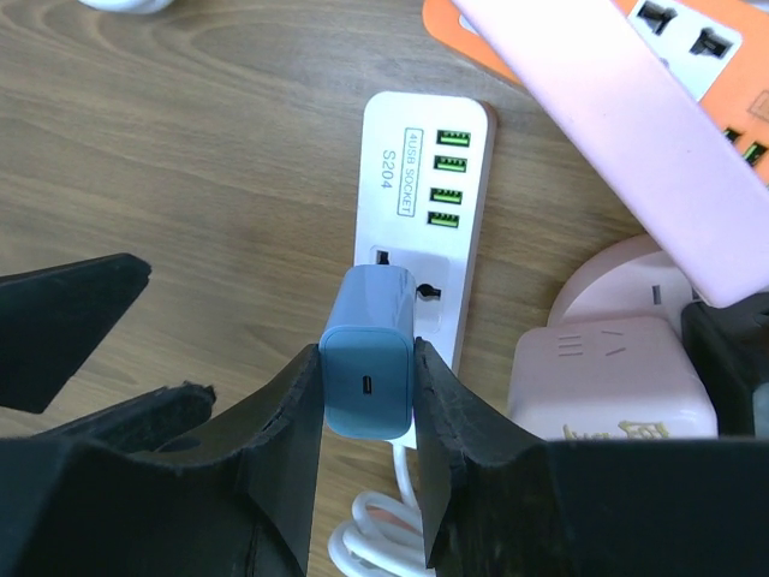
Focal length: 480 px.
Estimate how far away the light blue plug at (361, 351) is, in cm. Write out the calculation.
Real span ≈ 2.6 cm
Endpoints: (320, 351), (412, 352)
Apparent span = √((412 − 320)² + (352 − 351)²) = 92 px
Depth = focal length × real span ÷ apparent span = 480 × 2.6 ÷ 92 = 13.6 cm
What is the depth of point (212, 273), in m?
0.268
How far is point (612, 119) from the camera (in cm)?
12.4
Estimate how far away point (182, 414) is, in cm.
11.9
